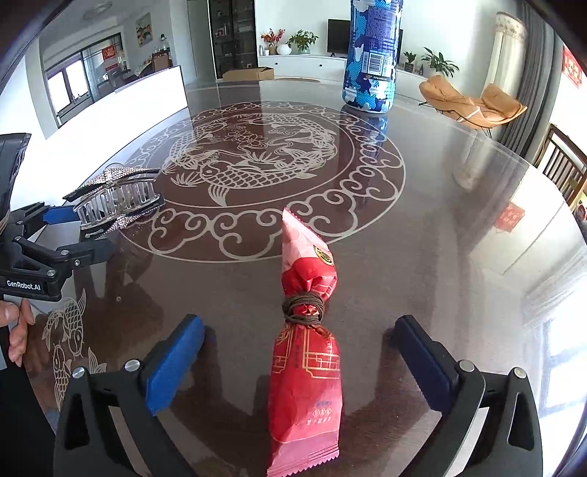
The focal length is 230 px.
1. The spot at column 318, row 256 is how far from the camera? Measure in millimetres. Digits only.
110
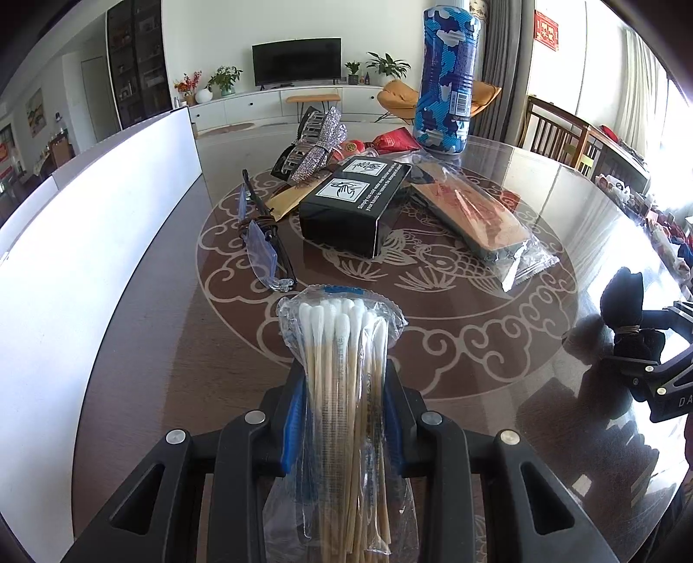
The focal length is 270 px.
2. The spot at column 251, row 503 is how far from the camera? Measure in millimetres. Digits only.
45
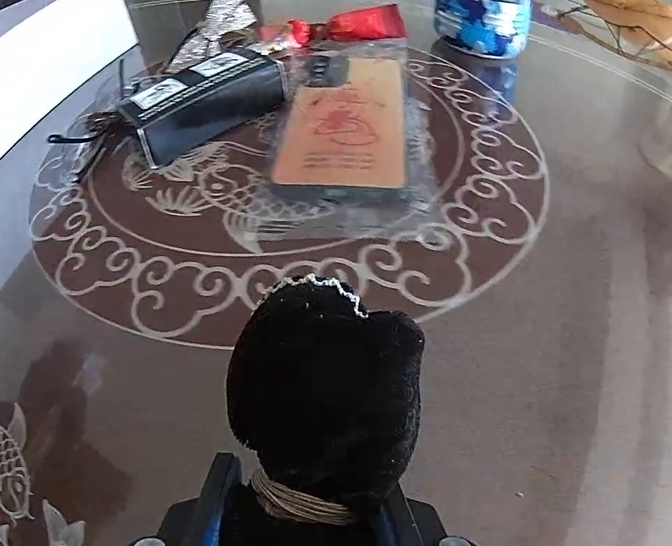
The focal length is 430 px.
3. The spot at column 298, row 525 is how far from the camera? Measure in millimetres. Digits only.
95
